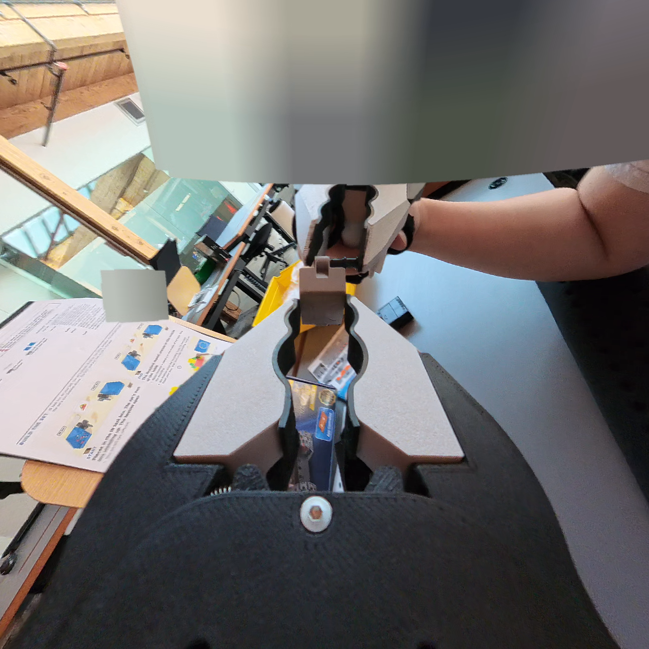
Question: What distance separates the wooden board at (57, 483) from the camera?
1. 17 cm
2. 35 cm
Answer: 2.

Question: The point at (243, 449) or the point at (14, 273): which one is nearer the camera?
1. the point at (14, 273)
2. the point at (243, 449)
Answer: 2.

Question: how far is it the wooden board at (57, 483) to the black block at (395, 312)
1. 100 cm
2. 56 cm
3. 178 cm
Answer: 2.

